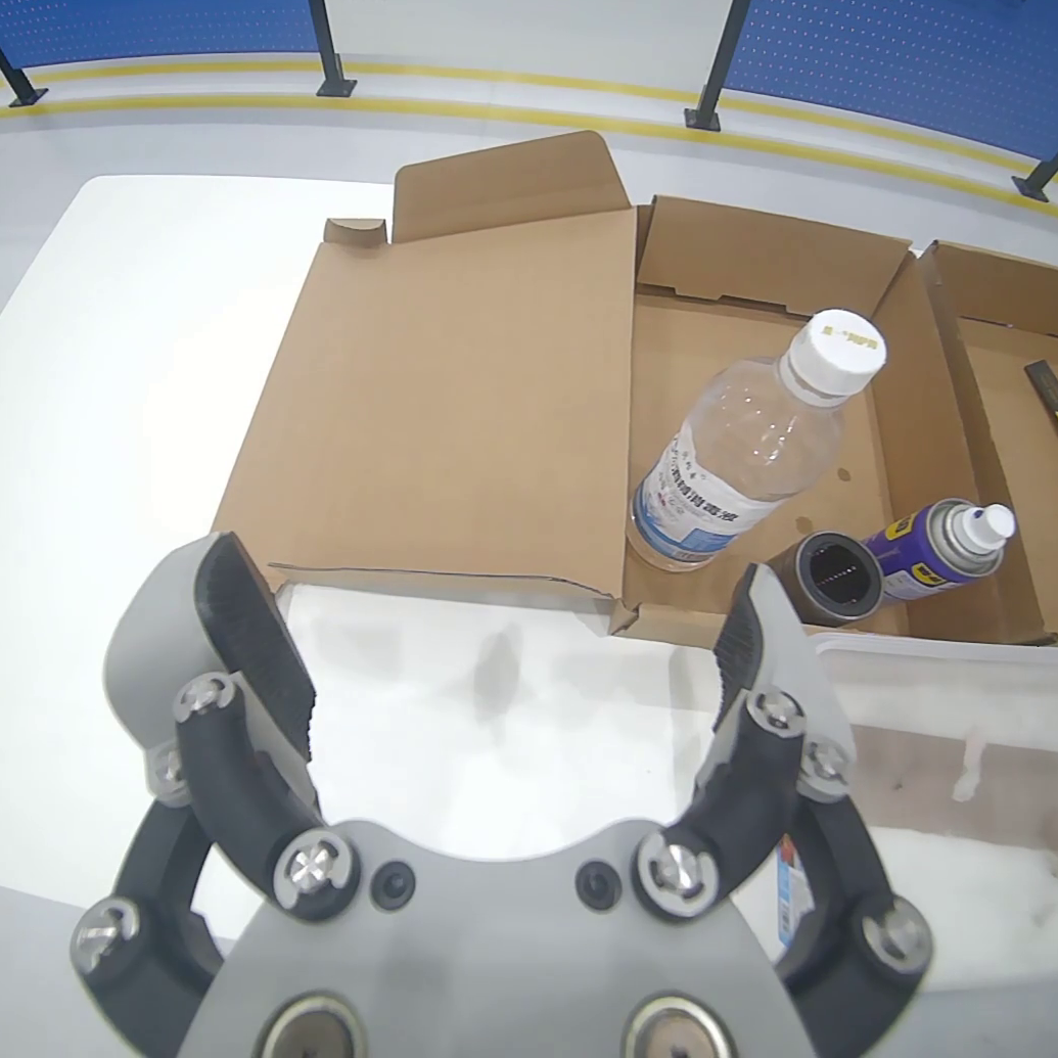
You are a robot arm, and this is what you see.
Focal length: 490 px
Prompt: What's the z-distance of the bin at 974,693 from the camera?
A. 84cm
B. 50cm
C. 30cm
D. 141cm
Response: C.

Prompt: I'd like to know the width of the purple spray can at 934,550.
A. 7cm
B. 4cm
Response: B.

